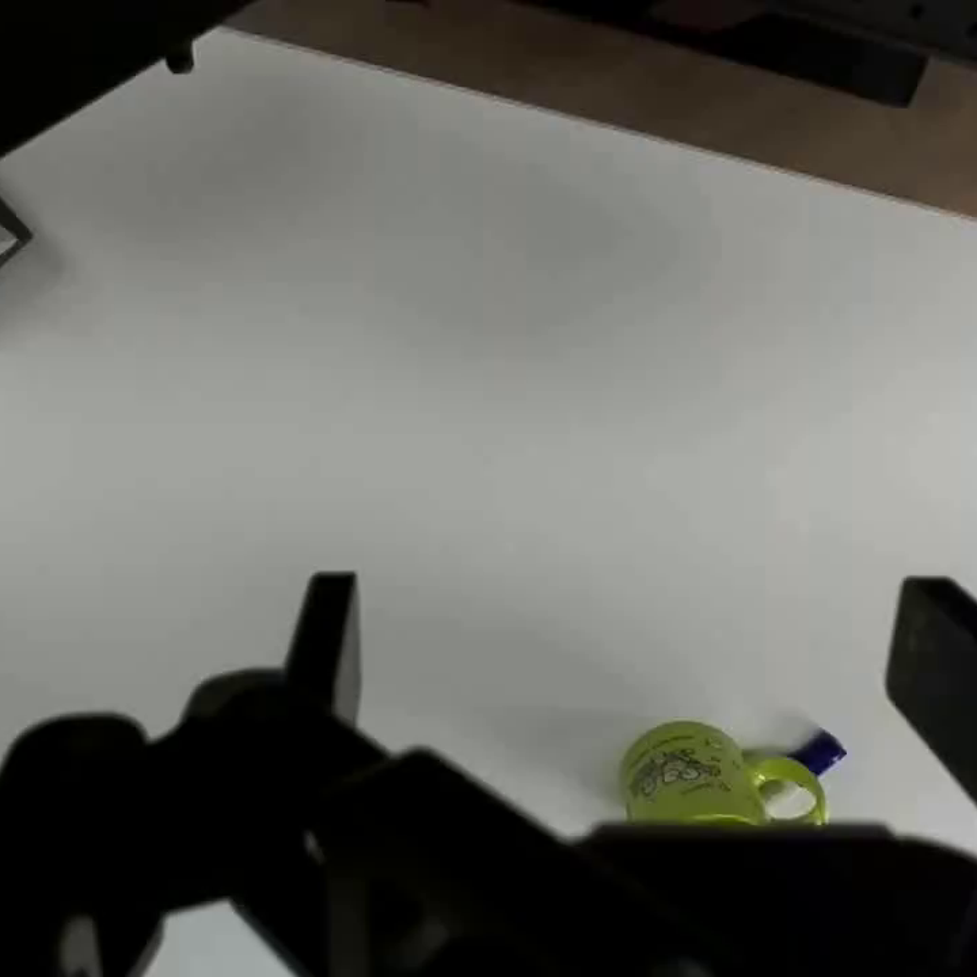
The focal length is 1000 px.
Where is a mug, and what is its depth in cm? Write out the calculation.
Pixel: (690, 775)
Edges: (621, 770), (814, 776)
Span in the image = √((814 - 621)² + (776 - 770)²) = 193 px
Actual span ≈ 12.3 cm
Depth = focal length × actual span / span in the image = 1000 × 12.3 / 193 = 63.7 cm
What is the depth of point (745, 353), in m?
0.57
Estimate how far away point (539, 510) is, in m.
0.61
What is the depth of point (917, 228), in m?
0.55
